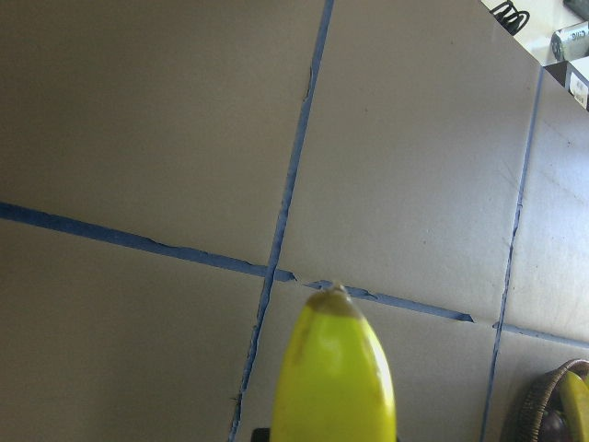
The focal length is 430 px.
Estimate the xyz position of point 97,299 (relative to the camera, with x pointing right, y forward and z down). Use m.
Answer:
(-0.140, 0.302, 0.054)

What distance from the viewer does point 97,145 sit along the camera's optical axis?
300mm

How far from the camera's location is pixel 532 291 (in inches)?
25.85

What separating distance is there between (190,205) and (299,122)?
133mm

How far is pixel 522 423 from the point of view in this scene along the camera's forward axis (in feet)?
2.105

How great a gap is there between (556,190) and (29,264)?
73.3 cm

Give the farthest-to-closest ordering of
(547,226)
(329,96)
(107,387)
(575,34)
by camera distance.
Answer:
1. (575,34)
2. (547,226)
3. (329,96)
4. (107,387)

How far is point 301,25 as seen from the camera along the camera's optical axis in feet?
1.302

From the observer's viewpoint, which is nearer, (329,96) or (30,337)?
(30,337)

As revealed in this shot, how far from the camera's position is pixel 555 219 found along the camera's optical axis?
2.280 ft

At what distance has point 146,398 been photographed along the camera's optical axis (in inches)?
12.72

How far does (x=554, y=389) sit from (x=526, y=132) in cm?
39.6

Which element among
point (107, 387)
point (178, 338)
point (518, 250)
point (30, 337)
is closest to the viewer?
point (30, 337)

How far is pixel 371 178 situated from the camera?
454 mm

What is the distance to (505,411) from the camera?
24.42 inches

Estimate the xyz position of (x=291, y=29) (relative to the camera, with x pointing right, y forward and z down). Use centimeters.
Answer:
(-0.3, 39.0, -17.7)

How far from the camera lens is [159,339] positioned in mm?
328

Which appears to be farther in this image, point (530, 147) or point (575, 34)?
point (575, 34)

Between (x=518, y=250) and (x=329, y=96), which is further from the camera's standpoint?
(x=518, y=250)

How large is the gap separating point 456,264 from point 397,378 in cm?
16.4

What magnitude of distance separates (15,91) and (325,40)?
0.268 meters

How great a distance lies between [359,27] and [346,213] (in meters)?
0.191

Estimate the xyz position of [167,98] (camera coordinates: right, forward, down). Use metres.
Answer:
(-0.097, 0.327, -0.095)
